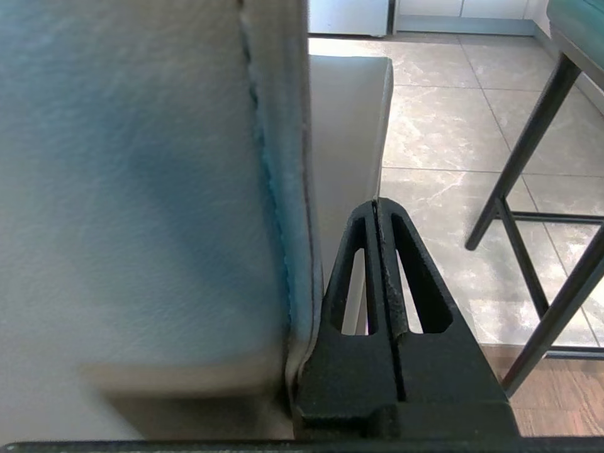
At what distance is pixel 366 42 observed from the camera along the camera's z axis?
2049 mm

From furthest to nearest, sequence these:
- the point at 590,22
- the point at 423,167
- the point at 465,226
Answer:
the point at 423,167
the point at 465,226
the point at 590,22

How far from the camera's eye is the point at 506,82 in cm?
168.5

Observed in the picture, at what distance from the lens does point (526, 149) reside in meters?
0.767

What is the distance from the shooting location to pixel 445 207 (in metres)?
1.114

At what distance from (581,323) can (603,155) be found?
76.3cm

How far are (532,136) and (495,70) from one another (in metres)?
1.268

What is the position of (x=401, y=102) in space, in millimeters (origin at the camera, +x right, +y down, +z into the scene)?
(401, -495, 1575)

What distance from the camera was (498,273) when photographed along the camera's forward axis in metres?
0.935

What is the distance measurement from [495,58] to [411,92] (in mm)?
608

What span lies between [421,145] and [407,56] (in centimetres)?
78.6

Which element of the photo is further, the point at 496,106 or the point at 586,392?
the point at 496,106

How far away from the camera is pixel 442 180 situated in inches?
47.67

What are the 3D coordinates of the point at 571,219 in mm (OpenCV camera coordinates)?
(624, -16, 868)

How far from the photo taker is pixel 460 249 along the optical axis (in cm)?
99.9

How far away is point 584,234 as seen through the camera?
3.310ft

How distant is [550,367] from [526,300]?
0.533ft

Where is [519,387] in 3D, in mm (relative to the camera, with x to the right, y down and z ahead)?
(423, 313, 739)

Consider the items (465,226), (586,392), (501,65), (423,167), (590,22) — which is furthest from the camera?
(501,65)

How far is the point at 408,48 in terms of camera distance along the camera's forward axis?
197.5 cm

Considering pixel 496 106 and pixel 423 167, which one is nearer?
pixel 423 167

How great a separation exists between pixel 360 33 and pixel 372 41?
7.2 centimetres

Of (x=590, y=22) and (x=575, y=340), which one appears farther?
(x=575, y=340)
